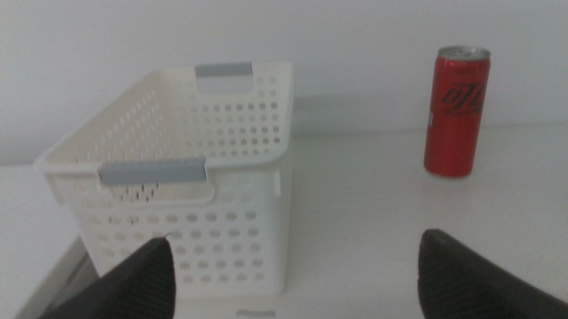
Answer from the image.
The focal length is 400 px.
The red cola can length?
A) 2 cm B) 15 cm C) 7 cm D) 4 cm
B)

